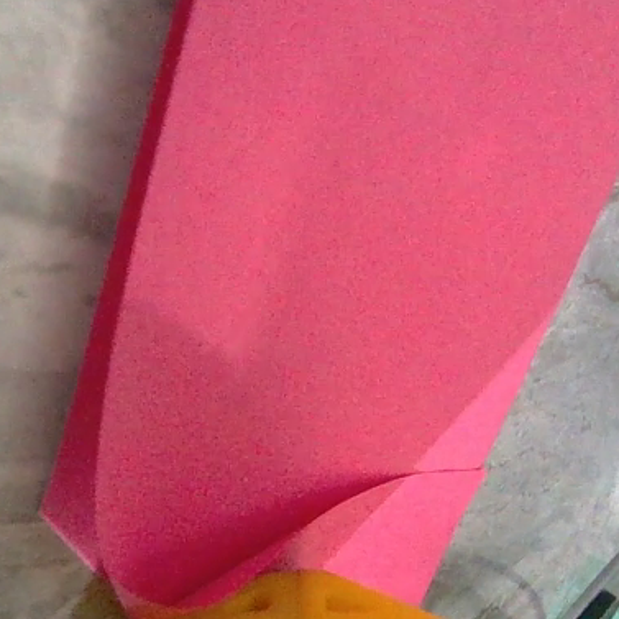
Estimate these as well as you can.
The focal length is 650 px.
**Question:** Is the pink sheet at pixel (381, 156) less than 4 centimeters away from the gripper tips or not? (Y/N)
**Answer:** N

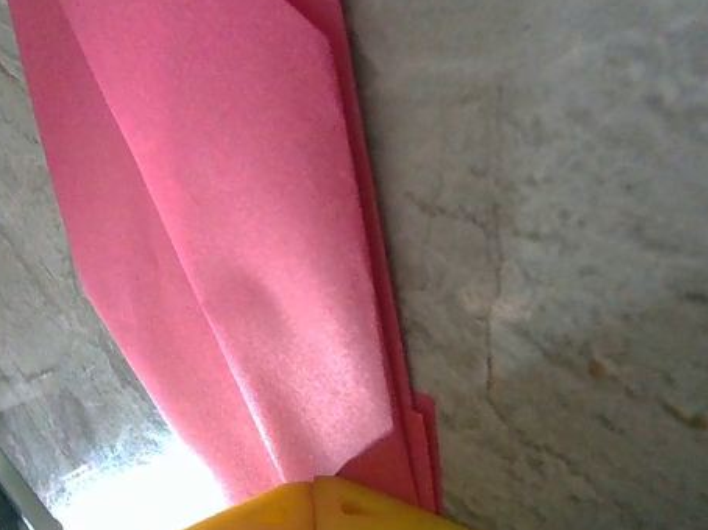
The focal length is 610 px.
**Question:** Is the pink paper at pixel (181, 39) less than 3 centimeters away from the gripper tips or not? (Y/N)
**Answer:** N

